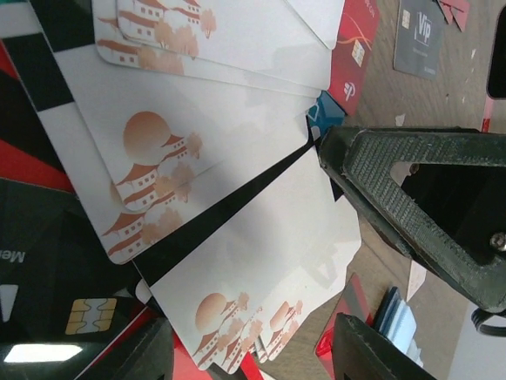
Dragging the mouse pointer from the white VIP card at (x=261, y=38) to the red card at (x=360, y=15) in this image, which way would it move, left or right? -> right
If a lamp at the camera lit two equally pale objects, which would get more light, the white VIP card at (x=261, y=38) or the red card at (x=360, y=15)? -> the white VIP card
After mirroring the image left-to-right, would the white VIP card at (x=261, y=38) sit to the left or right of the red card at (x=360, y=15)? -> right
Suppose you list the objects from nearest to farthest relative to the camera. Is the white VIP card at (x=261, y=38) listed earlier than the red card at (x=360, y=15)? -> yes
